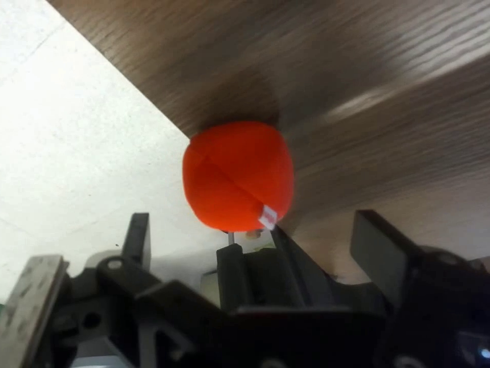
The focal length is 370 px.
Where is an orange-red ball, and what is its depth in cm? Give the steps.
Location: (235, 174)
Endpoints: (182, 181), (293, 172)
Size in pixels = √((293 - 182)² + (181 - 172)²) = 111 px
True size ≈ 4.9 cm
Depth = focal length × true size / size in pixels = 370 × 4.9 / 111 = 16.3 cm
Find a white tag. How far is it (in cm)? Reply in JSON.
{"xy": [269, 216], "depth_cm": 15.7}
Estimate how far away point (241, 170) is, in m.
0.153
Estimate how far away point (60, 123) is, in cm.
118.8
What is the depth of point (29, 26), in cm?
94.2
